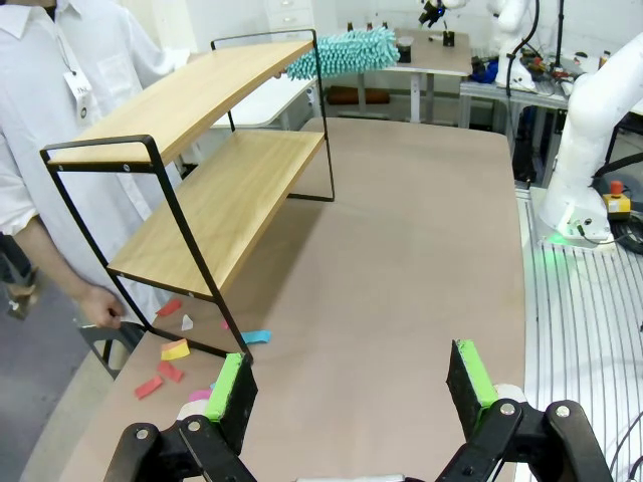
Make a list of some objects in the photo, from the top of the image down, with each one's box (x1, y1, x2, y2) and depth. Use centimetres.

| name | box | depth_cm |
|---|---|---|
| wooden two-tier shelf | [41, 31, 335, 357] | 35.1 |
| white name badge | [64, 69, 92, 127] | 50.8 |
| red paper piece | [157, 298, 182, 316] | 61.3 |
| blue paper piece | [241, 330, 271, 344] | 54.2 |
| yellow paper piece | [161, 340, 190, 360] | 53.5 |
| red paper piece | [157, 360, 184, 383] | 51.7 |
| red paper piece | [135, 376, 164, 400] | 49.0 |
| pink paper piece | [188, 389, 212, 402] | 47.6 |

